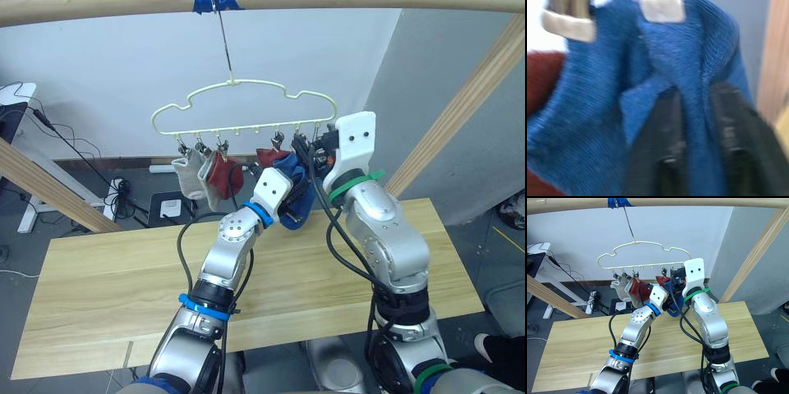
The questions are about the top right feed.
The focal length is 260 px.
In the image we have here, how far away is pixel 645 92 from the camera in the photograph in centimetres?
10.0

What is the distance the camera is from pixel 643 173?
7.1 cm

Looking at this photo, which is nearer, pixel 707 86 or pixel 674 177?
pixel 674 177

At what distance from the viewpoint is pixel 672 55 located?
0.09 meters

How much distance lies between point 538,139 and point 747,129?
68 mm

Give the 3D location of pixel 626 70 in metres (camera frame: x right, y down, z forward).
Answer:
(-0.012, -0.011, 0.101)

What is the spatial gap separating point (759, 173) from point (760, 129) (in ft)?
0.05

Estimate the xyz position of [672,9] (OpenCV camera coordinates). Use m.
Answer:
(0.005, -0.031, 0.088)

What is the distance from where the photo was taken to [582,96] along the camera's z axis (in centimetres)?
9.4

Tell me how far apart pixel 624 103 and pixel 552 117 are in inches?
1.03

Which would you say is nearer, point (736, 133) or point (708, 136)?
point (736, 133)

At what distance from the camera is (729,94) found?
0.09m

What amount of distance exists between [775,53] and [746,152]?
292 mm

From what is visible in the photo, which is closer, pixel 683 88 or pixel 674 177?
pixel 674 177

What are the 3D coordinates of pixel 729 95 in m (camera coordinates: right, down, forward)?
(0.025, -0.001, 0.087)

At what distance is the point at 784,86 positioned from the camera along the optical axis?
1.108 ft

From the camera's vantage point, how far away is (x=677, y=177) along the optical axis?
0.225ft

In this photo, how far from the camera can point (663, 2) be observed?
0.09m

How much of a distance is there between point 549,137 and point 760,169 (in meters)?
0.07

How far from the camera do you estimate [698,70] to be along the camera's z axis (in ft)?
0.32
